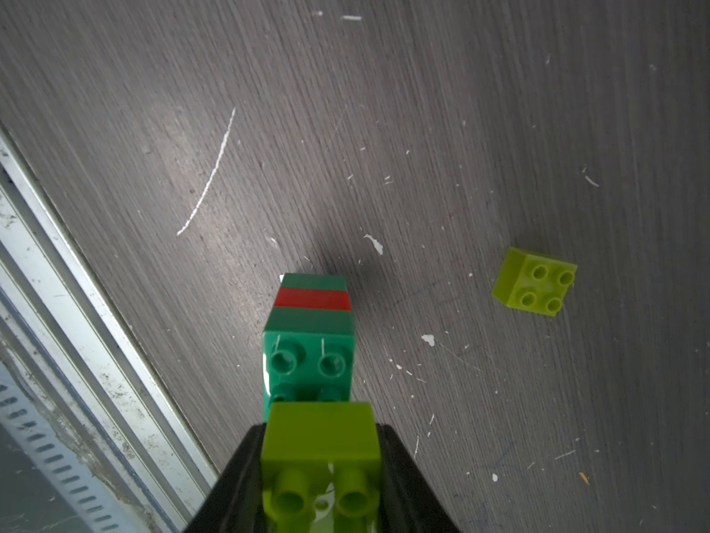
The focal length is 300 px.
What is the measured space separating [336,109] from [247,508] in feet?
0.55

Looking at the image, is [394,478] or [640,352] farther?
[640,352]

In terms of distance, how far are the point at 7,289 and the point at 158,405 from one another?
12.2 cm

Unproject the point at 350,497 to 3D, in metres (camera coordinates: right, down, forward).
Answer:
(-0.002, 0.056, 0.077)

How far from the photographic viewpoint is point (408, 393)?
8.77 inches

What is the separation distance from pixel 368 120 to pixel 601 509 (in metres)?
0.35

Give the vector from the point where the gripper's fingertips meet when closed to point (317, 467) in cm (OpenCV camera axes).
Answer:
(-0.1, -0.5, -2.1)

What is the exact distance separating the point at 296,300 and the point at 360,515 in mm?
70

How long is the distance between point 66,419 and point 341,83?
0.30 metres

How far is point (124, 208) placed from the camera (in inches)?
6.74

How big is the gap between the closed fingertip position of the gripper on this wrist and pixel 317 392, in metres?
0.01

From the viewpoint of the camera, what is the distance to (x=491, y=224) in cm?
19.2

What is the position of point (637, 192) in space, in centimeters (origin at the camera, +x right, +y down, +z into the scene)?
(16.6, -4.1, 19.4)

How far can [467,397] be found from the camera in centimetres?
22.7

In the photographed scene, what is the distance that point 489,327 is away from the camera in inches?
8.35

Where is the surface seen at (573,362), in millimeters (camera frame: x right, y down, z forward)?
(153, 63, 225)

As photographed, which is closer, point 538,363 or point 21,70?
point 21,70

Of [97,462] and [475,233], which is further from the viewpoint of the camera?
[97,462]

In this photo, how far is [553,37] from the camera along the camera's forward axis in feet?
0.55

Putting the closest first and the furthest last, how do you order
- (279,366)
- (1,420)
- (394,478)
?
(394,478) < (279,366) < (1,420)

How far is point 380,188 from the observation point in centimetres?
18.0

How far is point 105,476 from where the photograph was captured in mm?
224

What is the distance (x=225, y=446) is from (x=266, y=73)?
0.25 metres

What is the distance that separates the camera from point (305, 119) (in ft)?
0.55

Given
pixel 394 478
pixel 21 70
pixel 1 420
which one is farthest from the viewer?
pixel 1 420

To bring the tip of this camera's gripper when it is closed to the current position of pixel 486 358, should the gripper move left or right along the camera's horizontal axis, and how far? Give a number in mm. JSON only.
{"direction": "right", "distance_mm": 99}

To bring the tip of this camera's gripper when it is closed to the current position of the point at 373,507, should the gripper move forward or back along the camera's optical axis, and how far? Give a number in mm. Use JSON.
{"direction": "back", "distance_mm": 18}
